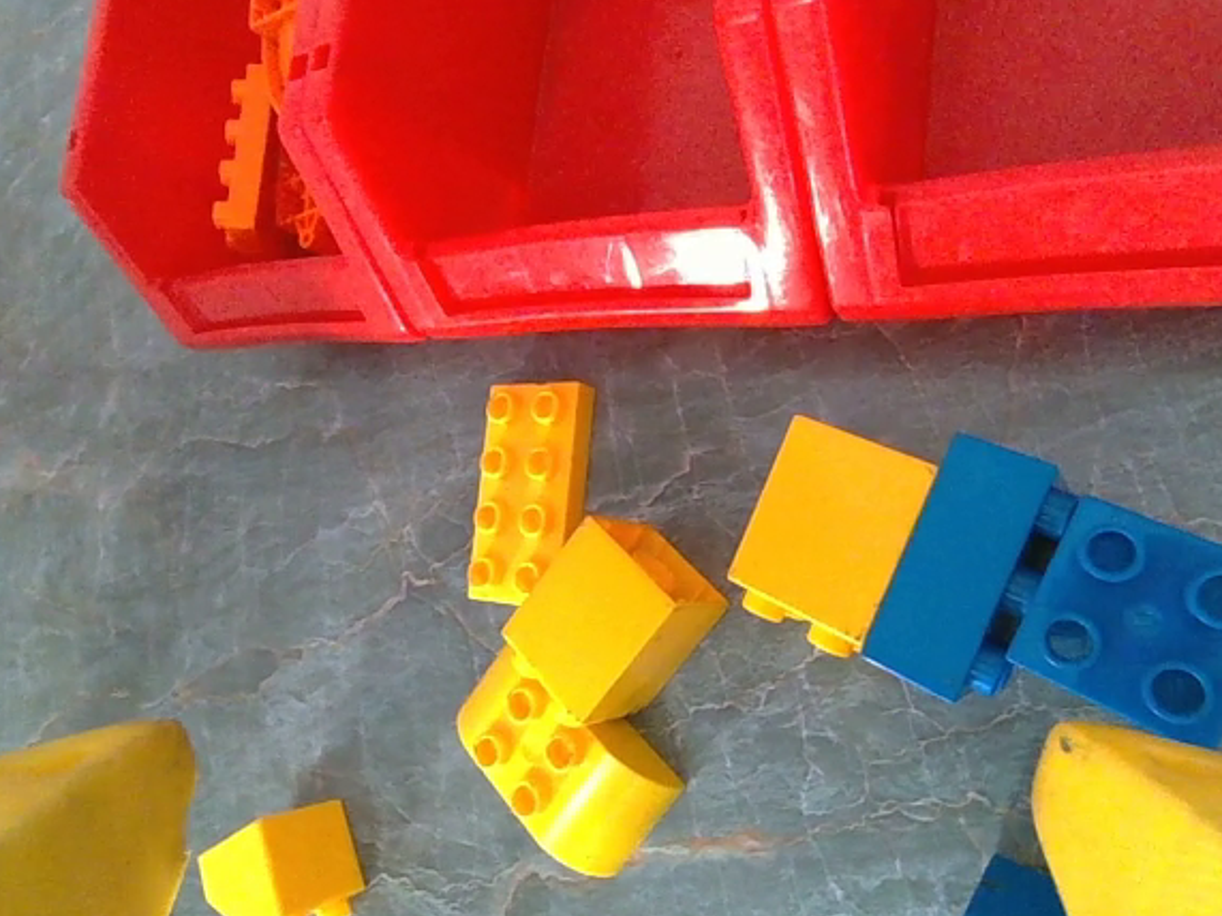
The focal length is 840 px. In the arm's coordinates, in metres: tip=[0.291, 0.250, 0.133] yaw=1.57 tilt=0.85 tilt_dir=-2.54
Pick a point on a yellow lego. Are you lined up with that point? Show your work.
Yellow lego: pixel (842, 499)
Spot straight below the gripper: (893, 693)
Error right in the picture ≈ 0.000 m
Error up in the picture ≈ 0.040 m
Picture right, in the arm's axes = (cos(yaw), sin(yaw)) = (cos(1.57), sin(1.57)) = (0.001, 1.000)
Picture up, in the arm's axes = (-sin(yaw), cos(yaw)) = (-1.000, 0.001)
Move = error right × picture right + error up × picture up = 0.000 × (0.001, 1.000) + 0.040 × (-1.000, 0.001) = (-0.040, 0.000) m
Goal = tip + move = (0.291, 0.250) + (-0.040, 0.000) = (0.251, 0.250) m
Distance to move = √((-0.040)² + 0.000²) = 0.040 m
Lined up (within 0.02 m)? 0.040 ≥ 0.02, so no
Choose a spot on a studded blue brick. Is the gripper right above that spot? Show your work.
Studded blue brick: pixel (1150, 617)
Spot straight below the gripper: (893, 693)
Error right in the picture ≈ 0.051 m
Error up in the picture ≈ 0.016 m
Picture right, in the arm's axes = (cos(yaw), sin(yaw)) = (cos(1.57), sin(1.57)) = (0.001, 1.000)
Picture up, in the arm's axes = (-sin(yaw), cos(yaw)) = (-1.000, 0.001)
Move = error right × picture right + error up × picture up = 0.051 × (0.001, 1.000) + 0.016 × (-1.000, 0.001) = (-0.016, 0.051) m
Goal = tip + move = (0.291, 0.250) + (-0.016, 0.051) = (0.275, 0.301) m
Distance to move = √((-0.016)² + 0.051²) = 0.053 m
Lined up (within 0.02 m)? 0.053 ≥ 0.02, so no
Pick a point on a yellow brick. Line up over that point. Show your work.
Yellow brick: pixel (617, 615)
Spot straight below the gripper: (893, 693)
Error right in the picture ≈ -0.053 m
Error up in the picture ≈ 0.017 m
Picture right, in the arm's axes = (cos(yaw), sin(yaw)) = (cos(1.57), sin(1.57)) = (0.001, 1.000)
Picture up, in the arm's axes = (-sin(yaw), cos(yaw)) = (-1.000, 0.001)
Move = error right × picture right + error up × picture up = -0.053 × (0.001, 1.000) + 0.017 × (-1.000, 0.001) = (-0.017, -0.053) m
Goal = tip + move = (0.291, 0.250) + (-0.017, -0.053) = (0.274, 0.197) m
Distance to move = √((-0.017)² + (-0.053)²) = 0.056 m
Lined up before moving (within 0.02 m)? 0.056 ≥ 0.02, so no
